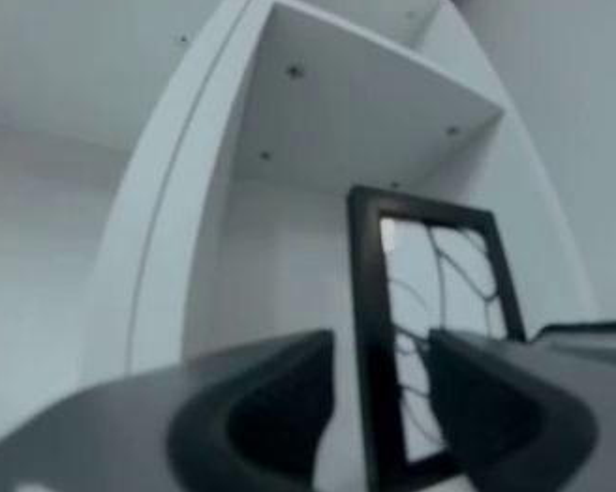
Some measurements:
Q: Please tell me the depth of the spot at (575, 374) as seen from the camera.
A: 0.048 metres
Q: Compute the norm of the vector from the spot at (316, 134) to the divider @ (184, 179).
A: 0.217 metres
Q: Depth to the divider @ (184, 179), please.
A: 0.105 metres
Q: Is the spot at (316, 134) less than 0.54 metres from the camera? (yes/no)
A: Yes
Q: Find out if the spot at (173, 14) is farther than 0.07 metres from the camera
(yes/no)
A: Yes
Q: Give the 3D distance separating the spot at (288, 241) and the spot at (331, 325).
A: 0.119 metres
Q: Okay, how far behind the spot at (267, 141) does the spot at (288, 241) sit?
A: 0.060 metres
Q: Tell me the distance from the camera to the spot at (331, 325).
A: 0.361 metres
